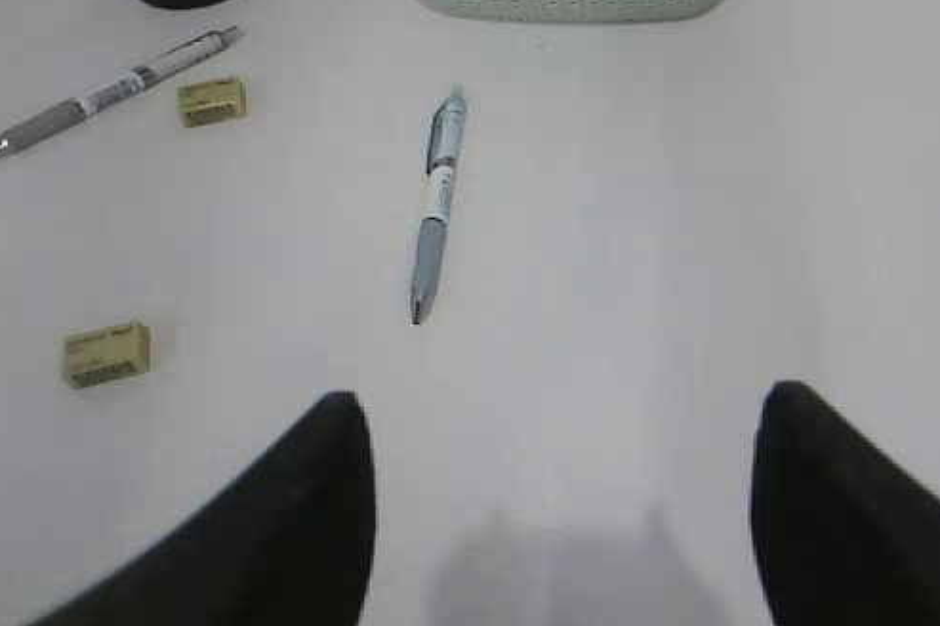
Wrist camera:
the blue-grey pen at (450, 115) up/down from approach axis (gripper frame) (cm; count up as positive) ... -5.4
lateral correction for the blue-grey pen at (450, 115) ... left
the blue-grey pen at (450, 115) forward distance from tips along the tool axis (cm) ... 35.6
